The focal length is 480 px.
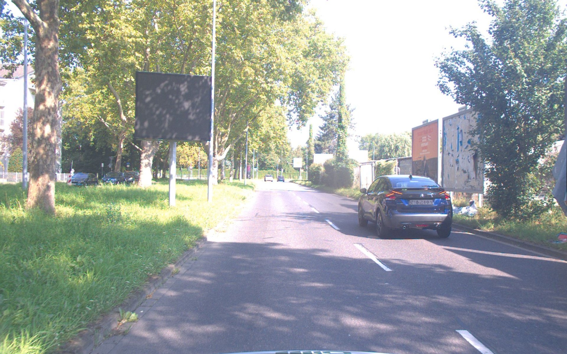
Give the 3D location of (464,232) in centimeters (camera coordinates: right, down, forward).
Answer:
(457, 145, 1233)

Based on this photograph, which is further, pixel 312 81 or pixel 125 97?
pixel 312 81

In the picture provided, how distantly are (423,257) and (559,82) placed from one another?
585 cm

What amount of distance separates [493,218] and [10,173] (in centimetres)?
5287

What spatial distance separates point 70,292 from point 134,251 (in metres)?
2.16

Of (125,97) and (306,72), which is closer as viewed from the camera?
(125,97)

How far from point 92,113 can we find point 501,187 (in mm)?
56668

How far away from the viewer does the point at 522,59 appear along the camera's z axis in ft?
38.3

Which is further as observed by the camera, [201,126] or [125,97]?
[125,97]

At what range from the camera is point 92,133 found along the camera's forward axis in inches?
2756

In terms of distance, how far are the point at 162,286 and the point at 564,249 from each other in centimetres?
741

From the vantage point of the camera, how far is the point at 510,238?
1101 centimetres

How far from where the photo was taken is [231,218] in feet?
52.0

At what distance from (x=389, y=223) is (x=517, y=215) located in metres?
4.32

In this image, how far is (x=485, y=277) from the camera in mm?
6977

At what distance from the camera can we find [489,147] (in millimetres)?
13461

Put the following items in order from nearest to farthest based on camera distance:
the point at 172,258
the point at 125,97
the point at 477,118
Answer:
the point at 172,258, the point at 477,118, the point at 125,97

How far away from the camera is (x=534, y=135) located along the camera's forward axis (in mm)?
12414

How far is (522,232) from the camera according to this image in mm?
10834

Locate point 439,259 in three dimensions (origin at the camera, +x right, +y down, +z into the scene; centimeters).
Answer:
(265, 143, 834)

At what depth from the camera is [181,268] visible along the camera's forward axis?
24.5 feet

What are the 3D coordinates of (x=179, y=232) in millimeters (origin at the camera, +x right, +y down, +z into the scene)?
(-2138, 1102, 9352)

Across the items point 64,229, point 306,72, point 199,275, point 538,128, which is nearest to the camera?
point 199,275
